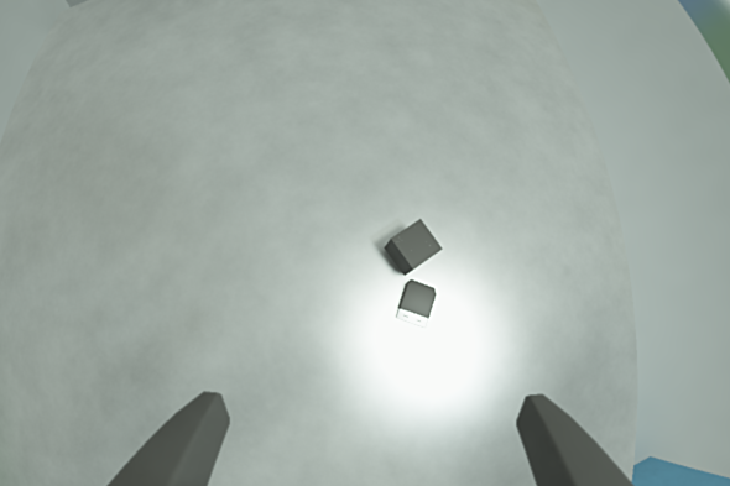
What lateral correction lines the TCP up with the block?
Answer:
Right 3.7 cm
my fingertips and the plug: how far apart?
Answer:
27.0 cm
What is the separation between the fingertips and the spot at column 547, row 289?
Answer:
37.1 cm
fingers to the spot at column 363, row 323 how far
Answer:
26.2 cm
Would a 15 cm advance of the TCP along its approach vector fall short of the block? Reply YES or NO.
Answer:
YES
